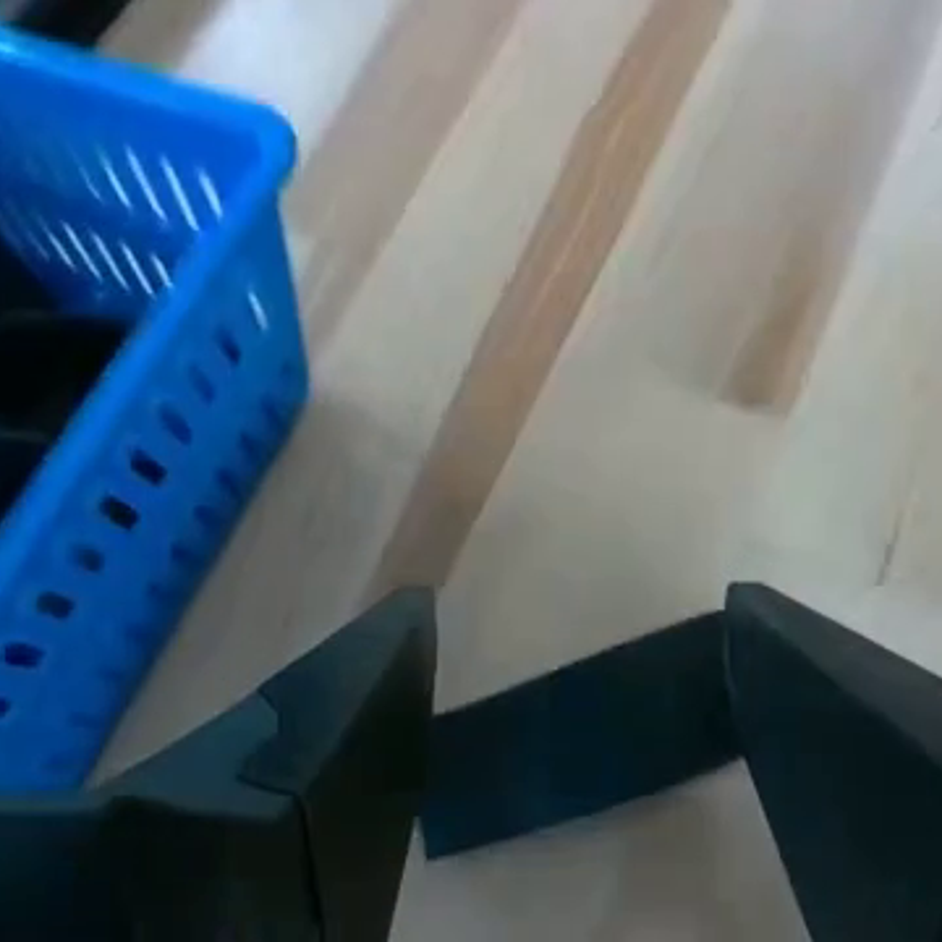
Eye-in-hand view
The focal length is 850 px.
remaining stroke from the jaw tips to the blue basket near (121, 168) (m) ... 0.041
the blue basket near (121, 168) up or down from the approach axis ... up
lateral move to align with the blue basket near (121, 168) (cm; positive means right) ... -7.0
